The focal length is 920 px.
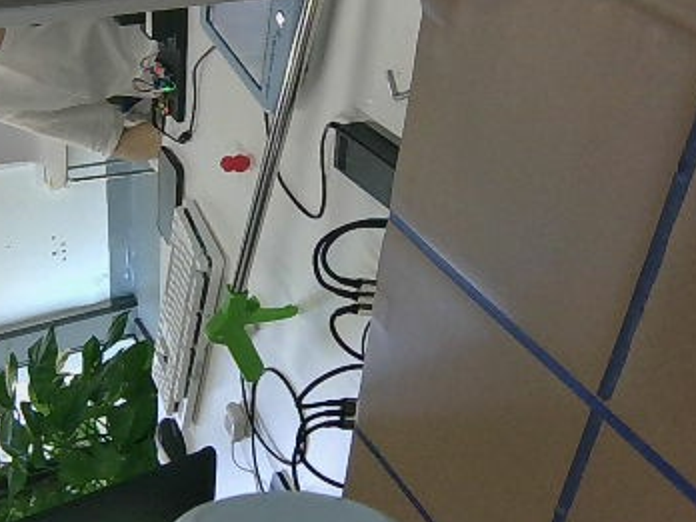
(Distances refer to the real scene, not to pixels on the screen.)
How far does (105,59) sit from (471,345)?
111.9 centimetres

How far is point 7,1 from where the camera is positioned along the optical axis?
0.468 meters

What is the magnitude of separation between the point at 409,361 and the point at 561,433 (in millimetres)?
170

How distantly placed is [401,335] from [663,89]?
1.116 ft

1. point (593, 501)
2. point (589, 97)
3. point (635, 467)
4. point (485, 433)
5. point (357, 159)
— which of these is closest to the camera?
point (589, 97)

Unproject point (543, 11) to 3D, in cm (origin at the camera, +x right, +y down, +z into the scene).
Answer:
(11.5, -14.9, 55.4)

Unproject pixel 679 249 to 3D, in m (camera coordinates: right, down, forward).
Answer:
(0.178, -0.007, 0.517)

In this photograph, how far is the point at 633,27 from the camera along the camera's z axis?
504 mm

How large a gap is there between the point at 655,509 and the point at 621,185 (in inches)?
7.83

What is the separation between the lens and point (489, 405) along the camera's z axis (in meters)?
0.697

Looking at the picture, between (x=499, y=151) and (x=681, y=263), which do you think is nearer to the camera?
(x=681, y=263)

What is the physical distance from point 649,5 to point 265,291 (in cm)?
72.3

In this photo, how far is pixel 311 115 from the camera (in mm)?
947

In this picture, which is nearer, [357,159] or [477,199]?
[477,199]

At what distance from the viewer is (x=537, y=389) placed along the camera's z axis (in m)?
0.648

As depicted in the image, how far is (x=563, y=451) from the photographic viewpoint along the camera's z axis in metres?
0.641

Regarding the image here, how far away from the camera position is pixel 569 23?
1.773ft

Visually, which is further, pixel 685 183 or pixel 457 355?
pixel 457 355

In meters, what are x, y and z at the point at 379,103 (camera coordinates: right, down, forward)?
(0.028, -0.144, 0.839)

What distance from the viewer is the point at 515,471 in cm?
69.1

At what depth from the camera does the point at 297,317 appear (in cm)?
107.9

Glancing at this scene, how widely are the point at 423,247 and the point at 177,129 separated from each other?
652 mm

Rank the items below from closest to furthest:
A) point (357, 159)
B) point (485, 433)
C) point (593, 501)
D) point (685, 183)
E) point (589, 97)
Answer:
point (685, 183) < point (589, 97) < point (593, 501) < point (485, 433) < point (357, 159)
